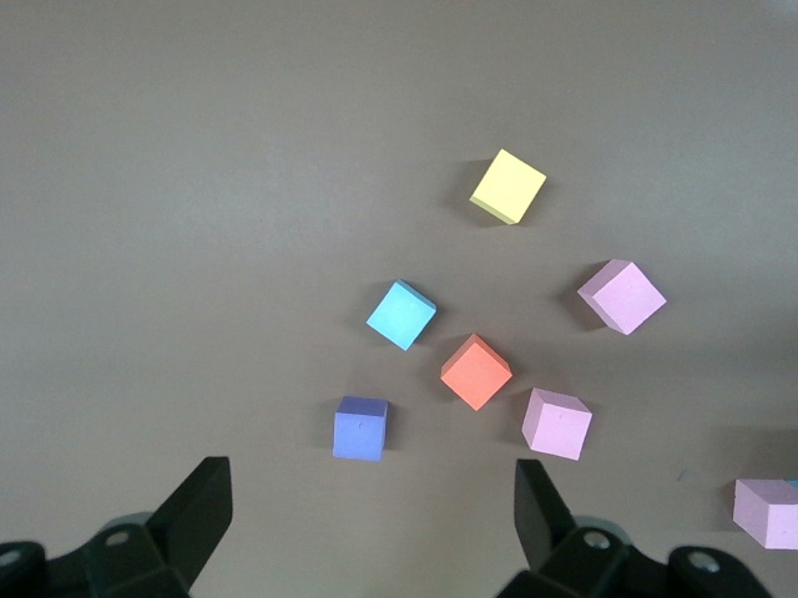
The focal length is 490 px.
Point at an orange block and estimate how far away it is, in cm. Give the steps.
Location: (475, 373)
Edge pixels: (457, 393), (495, 351)
Size in pixels = sqrt((495 - 457)^2 + (393 - 351)^2) = 57 px
Real size ≈ 6.7 cm
Distance = focal length * real size / size in pixels = 490 * 6.7 / 57 = 57.6 cm
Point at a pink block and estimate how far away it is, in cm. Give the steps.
Location: (766, 503)
Edge pixels: (765, 480), (765, 547)
Size in pixels = 547 - 480 = 67 px
Real size ≈ 8.3 cm
Distance = focal length * real size / size in pixels = 490 * 8.3 / 67 = 60.7 cm
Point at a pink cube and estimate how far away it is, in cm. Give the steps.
Location: (619, 293)
Edge pixels: (600, 271), (644, 319)
Size in pixels = sqrt((644 - 600)^2 + (319 - 271)^2) = 65 px
Real size ≈ 7.5 cm
Distance = focal length * real size / size in pixels = 490 * 7.5 / 65 = 56.5 cm
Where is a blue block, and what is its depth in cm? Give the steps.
Location: (403, 312)
Edge pixels: (386, 336), (418, 293)
Size in pixels = sqrt((418 - 386)^2 + (336 - 293)^2) = 54 px
Real size ≈ 6.4 cm
Distance = focal length * real size / size in pixels = 490 * 6.4 / 54 = 58.1 cm
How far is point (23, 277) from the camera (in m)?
0.655
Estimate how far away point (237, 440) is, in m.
0.672
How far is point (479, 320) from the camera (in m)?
0.630
